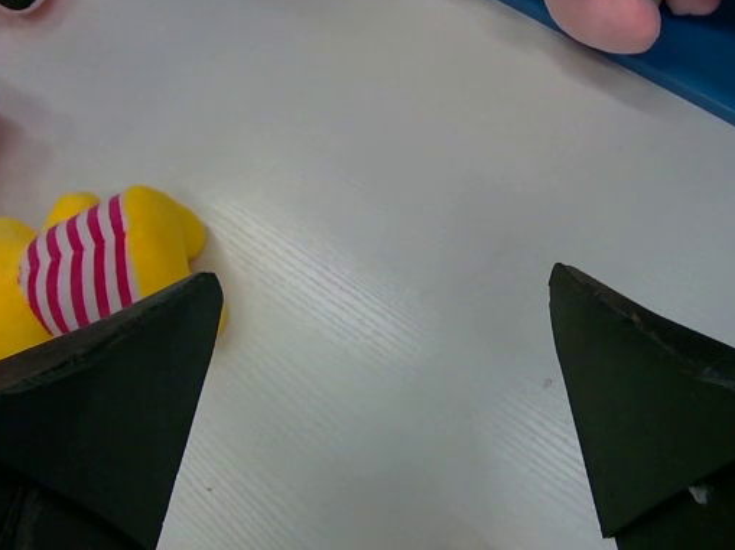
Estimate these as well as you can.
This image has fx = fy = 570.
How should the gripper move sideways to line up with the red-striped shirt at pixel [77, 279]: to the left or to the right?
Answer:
left
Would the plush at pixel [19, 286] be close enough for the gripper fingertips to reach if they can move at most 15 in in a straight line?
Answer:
yes
